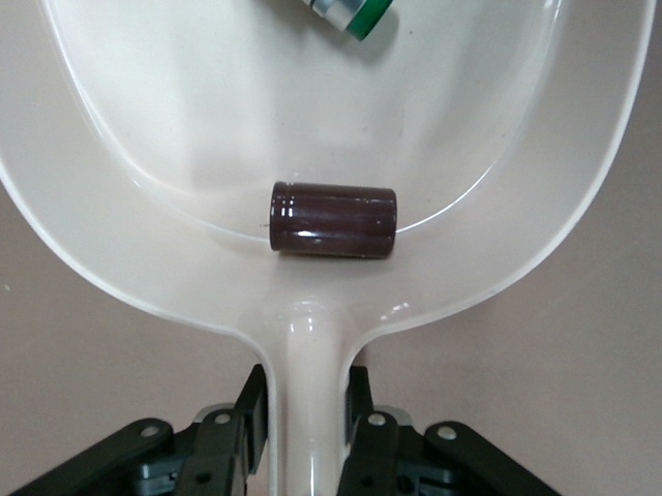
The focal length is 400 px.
Work out how far the dark maroon cylinder at pixel (x=333, y=218) is from the camera's viewpoint.
a) 24.5 centimetres
b) 58.9 centimetres
c) 15.8 centimetres
d) 37.9 centimetres
-> c
Work out how far point (x=9, y=297) is from the camera's viewpoint.
a) 59.2 centimetres
b) 29.2 centimetres
c) 41.6 centimetres
d) 20.5 centimetres
-> d
Work out how far point (x=263, y=265) is from the camera's viewpoint.
a) 17.3 centimetres
b) 8.3 centimetres
c) 36.4 centimetres
d) 76.4 centimetres
-> a
Work out how far point (x=163, y=117) is from the camera's viewpoint.
a) 29.6 centimetres
b) 17.0 centimetres
-> b
Work out how far point (x=108, y=50) is from the camera's viewpoint.
a) 7.4 centimetres
b) 16.1 centimetres
c) 3.4 centimetres
d) 34.8 centimetres
-> b
